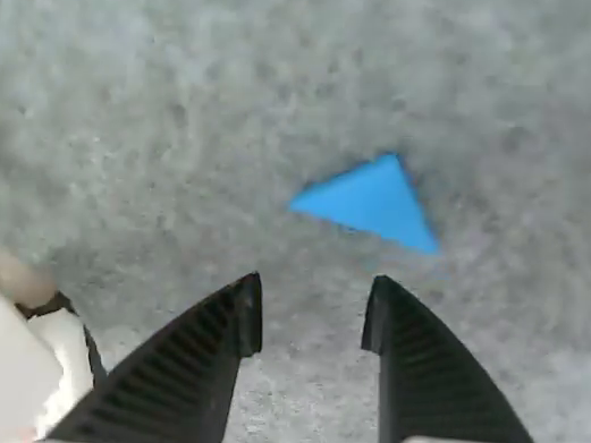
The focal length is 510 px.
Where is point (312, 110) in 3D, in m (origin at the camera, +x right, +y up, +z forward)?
(0.005, 0.032, 0.146)

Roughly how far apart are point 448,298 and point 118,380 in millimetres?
115

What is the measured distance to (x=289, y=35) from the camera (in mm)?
137

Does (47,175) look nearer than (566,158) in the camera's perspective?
No

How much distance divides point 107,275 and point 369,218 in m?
0.096

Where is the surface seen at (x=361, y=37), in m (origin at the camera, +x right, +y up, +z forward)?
(0.017, 0.049, 0.135)

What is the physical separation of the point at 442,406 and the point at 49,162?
0.454 feet

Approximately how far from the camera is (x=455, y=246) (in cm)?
16.3

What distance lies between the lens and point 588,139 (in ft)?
0.466

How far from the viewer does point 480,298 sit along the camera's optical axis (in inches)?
6.72

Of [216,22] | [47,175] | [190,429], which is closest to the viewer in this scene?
[190,429]

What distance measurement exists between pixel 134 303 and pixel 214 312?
3.48 inches

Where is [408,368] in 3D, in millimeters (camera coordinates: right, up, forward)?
(21, -27, 97)

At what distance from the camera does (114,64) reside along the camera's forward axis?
0.478 ft

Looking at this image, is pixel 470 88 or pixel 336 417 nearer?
pixel 470 88

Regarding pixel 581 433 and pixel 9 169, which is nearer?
pixel 9 169

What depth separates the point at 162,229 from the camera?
0.172m

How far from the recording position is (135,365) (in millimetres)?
94

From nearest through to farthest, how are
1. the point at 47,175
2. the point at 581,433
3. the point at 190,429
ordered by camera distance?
the point at 190,429 < the point at 47,175 < the point at 581,433

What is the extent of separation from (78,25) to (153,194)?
54 millimetres

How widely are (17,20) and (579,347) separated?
20.1 centimetres

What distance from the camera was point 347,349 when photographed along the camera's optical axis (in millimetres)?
188

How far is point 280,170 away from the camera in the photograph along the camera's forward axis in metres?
0.156
